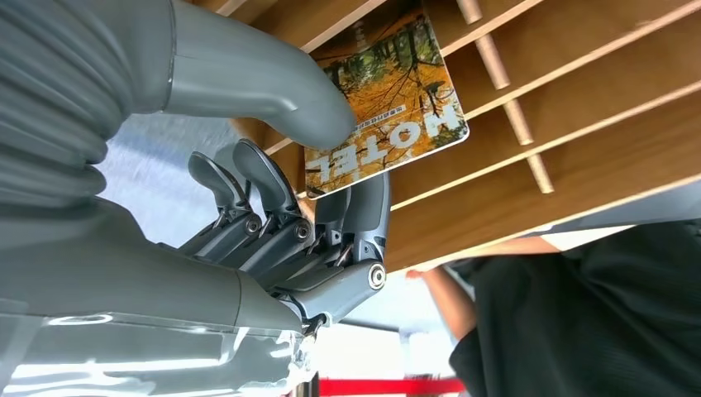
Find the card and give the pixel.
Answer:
(388,99)

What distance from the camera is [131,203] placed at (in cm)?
174.4
